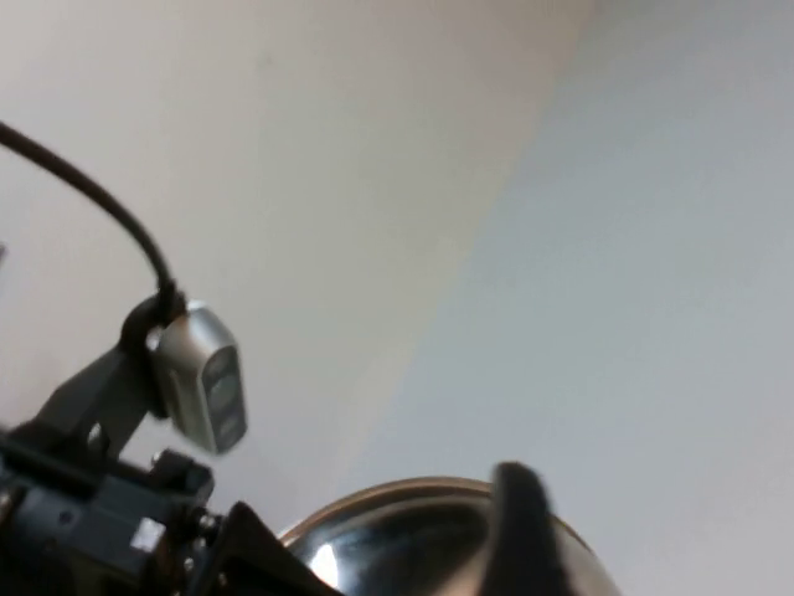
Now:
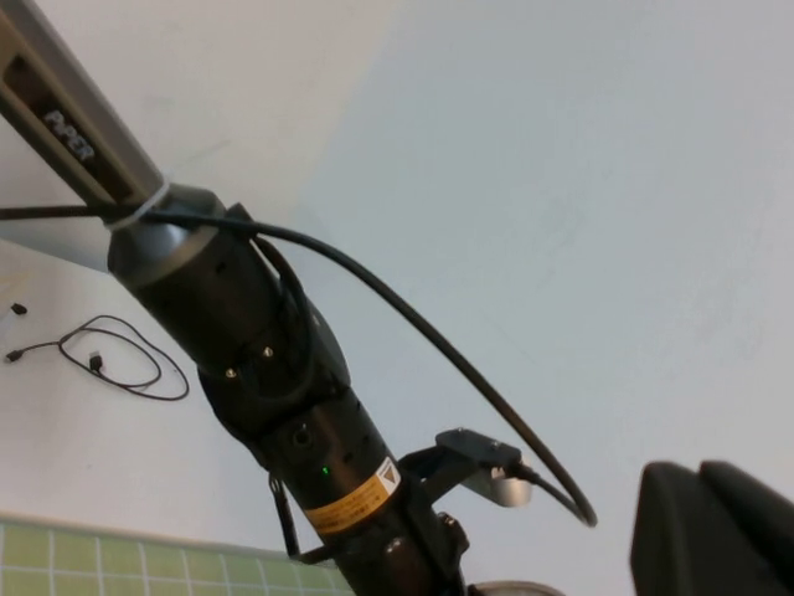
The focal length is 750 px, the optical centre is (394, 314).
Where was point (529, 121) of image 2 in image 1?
[561, 427]
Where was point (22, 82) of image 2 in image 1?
moved
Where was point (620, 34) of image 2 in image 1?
[643, 342]
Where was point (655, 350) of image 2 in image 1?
out of view
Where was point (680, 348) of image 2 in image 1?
out of view
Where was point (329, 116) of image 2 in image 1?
[358, 425]
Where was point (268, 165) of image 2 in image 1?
[295, 476]
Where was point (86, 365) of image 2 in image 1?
out of view
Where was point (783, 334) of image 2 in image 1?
out of view
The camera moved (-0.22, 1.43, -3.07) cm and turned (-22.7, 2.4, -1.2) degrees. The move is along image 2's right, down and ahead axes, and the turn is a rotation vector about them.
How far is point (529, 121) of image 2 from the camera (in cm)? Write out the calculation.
Same point in image 1: (561, 427)
Lens distortion: small
With the camera's turn undone = (561, 427) rotated by (22.7, -2.4, 1.2) degrees = (531, 129)
Shift in y = 129 - 121 = 8 px, too small to triangulate
Depth by eye ~ 88.0 cm
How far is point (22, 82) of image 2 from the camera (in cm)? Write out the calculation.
Same point in image 1: it moved, so can't triangulate
Depth by eye ~ 28.7 cm
